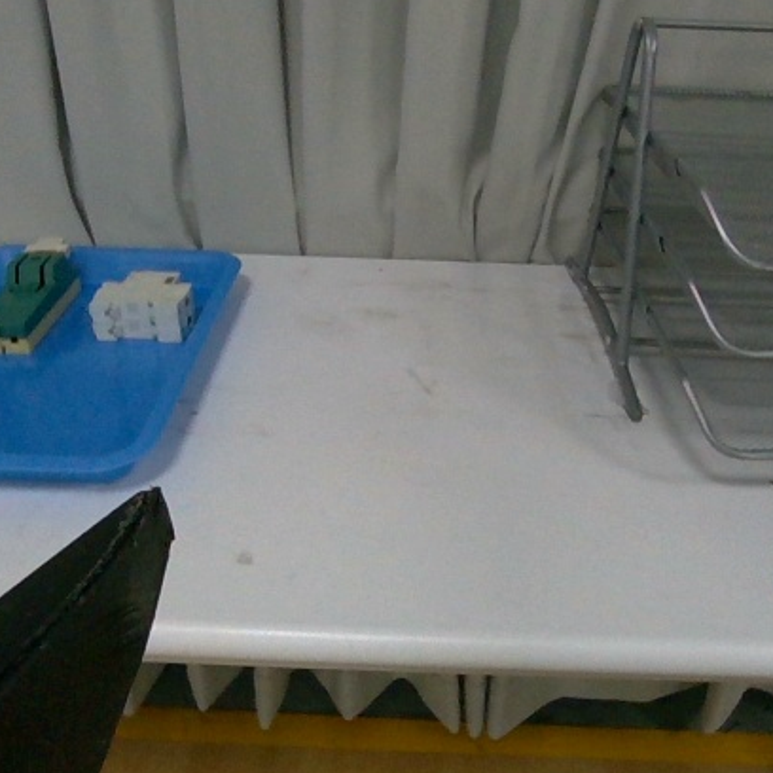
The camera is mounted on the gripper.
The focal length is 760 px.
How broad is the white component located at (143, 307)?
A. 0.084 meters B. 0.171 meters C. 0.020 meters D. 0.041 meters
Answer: A
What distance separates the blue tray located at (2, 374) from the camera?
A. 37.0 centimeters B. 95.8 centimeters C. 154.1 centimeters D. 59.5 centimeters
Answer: D
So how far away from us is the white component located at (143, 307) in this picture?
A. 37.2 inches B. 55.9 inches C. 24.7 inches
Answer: C
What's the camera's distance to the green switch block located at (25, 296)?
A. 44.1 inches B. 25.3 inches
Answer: B
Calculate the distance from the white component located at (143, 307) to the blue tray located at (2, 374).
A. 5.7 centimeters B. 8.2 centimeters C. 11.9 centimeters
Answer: C
